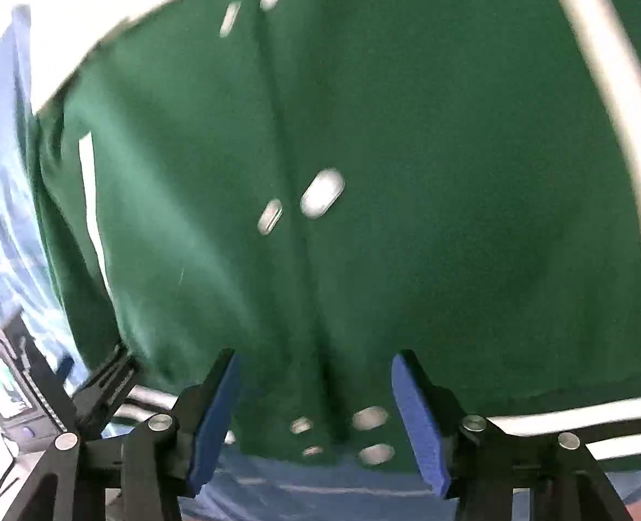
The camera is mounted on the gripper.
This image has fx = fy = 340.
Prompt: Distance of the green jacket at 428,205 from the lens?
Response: That's 11.1 centimetres.

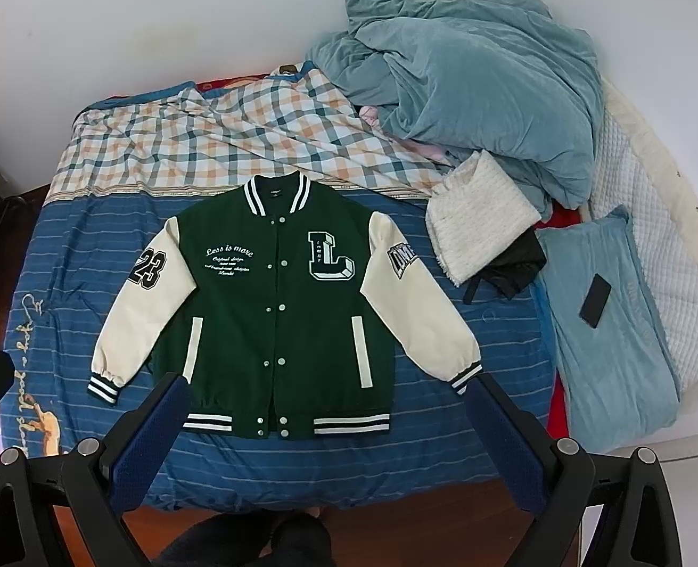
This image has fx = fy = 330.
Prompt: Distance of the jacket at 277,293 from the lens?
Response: That's 72.8 centimetres.

